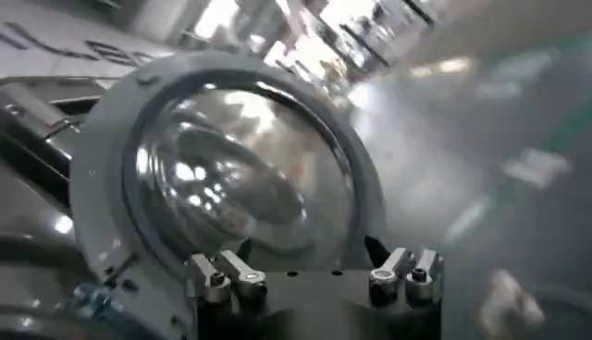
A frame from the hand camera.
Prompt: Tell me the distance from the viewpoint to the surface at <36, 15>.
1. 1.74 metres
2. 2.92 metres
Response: 2

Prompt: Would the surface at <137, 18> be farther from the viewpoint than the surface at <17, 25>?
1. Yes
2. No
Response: 1

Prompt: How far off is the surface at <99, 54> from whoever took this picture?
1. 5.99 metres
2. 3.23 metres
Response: 2

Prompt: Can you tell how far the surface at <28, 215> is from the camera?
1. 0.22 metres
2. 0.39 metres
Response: 2

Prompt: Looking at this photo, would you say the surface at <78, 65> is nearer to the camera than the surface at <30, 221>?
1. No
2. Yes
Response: 1

